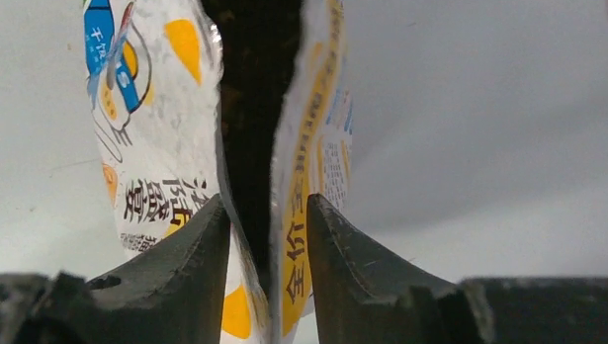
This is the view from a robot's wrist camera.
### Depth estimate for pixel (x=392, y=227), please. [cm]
43.5

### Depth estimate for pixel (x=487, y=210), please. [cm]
46.1

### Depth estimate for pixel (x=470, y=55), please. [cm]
45.3

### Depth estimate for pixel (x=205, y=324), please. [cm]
10.5

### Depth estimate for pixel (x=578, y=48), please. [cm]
48.6

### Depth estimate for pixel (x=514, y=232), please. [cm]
46.9

